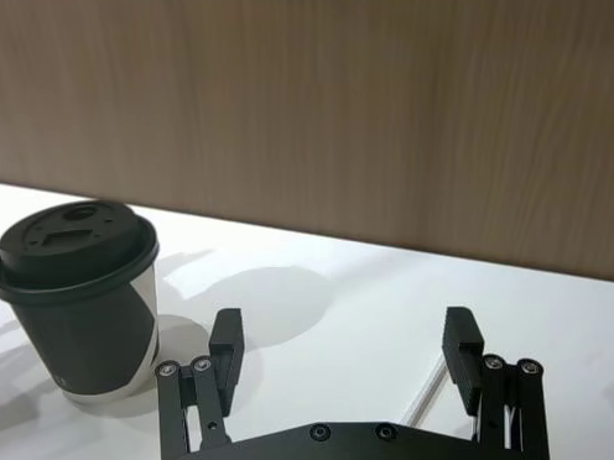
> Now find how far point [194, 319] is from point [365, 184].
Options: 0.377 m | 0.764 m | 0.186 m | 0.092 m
0.186 m
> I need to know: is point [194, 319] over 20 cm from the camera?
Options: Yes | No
Yes
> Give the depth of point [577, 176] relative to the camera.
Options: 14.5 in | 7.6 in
14.5 in
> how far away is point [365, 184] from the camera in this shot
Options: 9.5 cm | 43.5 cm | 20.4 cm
43.5 cm
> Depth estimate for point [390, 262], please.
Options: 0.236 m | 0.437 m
0.437 m
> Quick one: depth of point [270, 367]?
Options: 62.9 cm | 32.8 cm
32.8 cm
